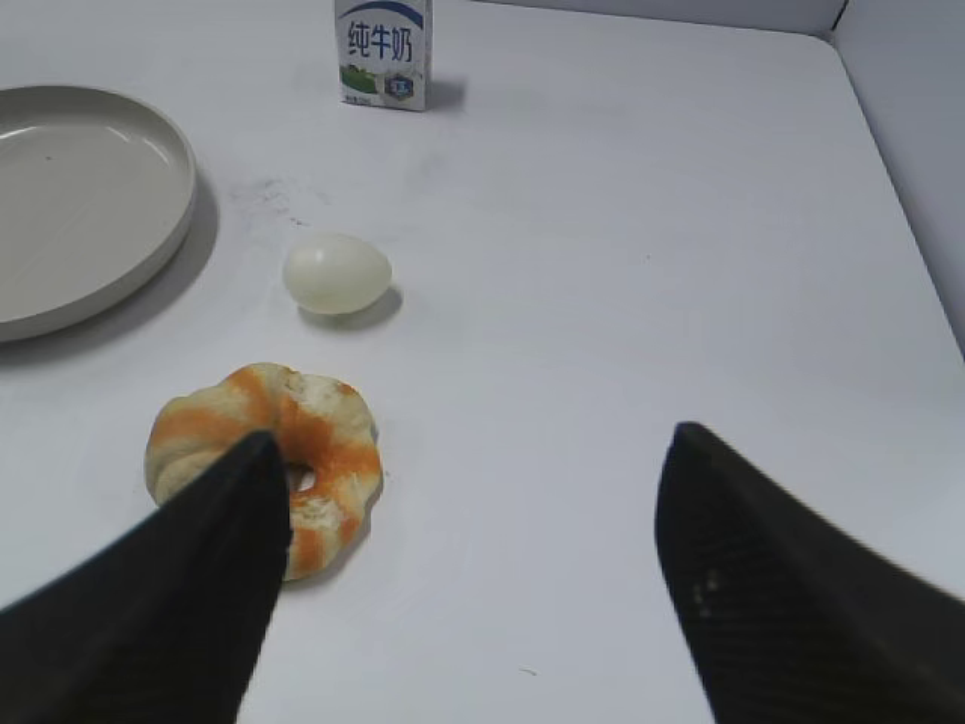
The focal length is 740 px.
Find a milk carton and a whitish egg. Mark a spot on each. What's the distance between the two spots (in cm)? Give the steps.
Milk carton: pixel (385, 52), depth ≈ 51.8 cm
Whitish egg: pixel (340, 273), depth ≈ 39.4 cm
Difference in the image plane ≈ 16.5 cm
Depth difference = 51.8 - 39.4 = 12.4 cm
Total distance = √(difference in the image plane² + depth difference²) = √(16.5² + 12.4²) = 20.6 cm
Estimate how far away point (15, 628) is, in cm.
7.0
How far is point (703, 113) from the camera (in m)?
0.57
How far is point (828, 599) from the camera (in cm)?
7.3
